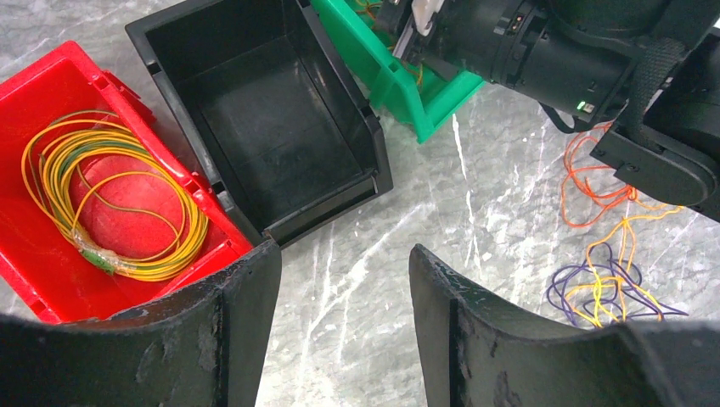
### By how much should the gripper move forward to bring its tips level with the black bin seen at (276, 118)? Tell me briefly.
About 18.3 centimetres, forward only.

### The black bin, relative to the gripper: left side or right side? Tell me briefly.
Looks like left.

